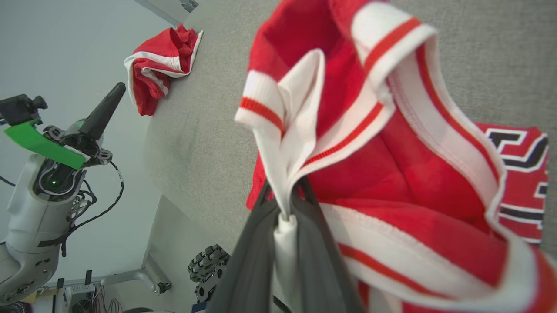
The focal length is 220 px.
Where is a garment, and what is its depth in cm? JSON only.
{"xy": [161, 59], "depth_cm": 41.4}
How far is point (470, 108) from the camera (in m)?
0.14
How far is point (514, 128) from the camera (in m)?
0.12
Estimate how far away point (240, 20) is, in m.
0.34
